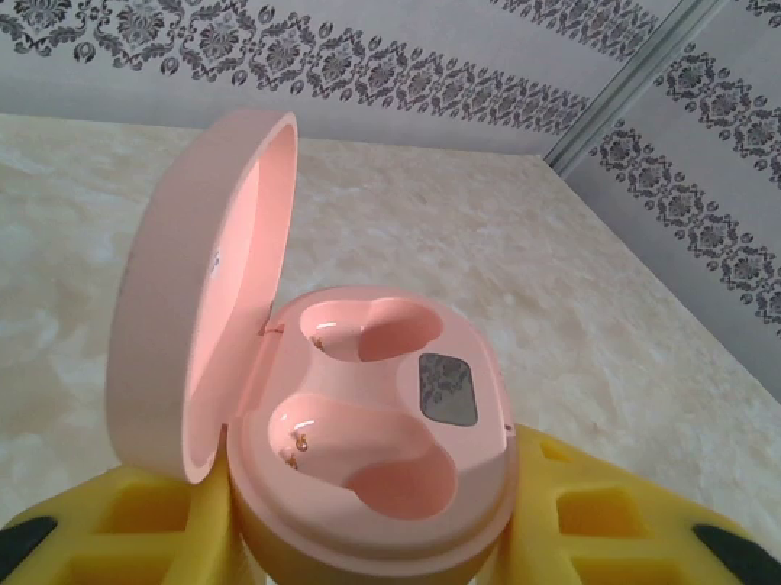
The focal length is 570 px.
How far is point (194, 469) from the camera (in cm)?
6.5
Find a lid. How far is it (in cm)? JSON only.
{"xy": [205, 264], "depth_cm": 5.5}
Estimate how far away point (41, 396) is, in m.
0.249
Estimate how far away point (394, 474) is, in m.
0.078
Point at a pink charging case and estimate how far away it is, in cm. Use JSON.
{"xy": [355, 404], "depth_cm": 8.2}
